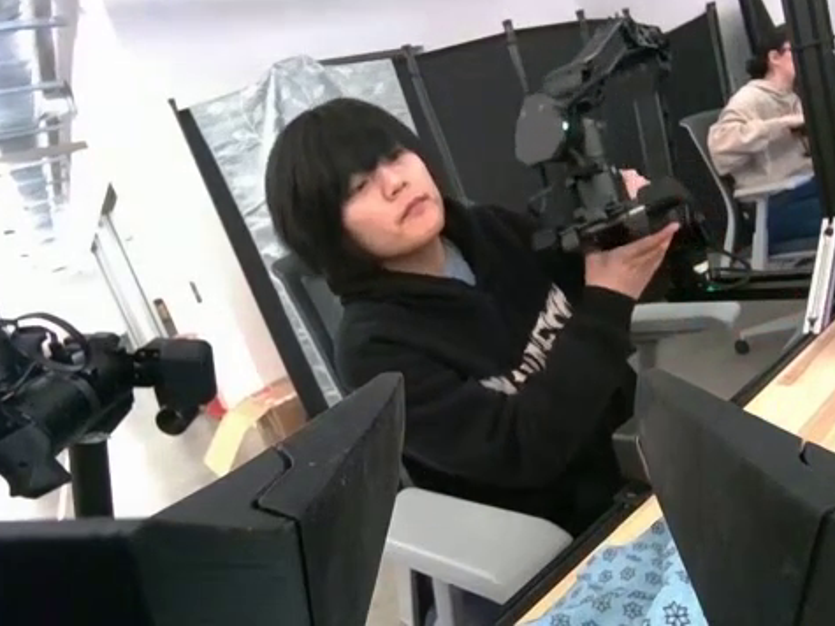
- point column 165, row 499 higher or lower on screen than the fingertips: Lower.
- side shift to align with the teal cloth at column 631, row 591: 0.085 metres right.
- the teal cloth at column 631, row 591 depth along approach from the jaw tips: 0.177 metres.
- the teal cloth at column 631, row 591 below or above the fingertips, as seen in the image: Below.
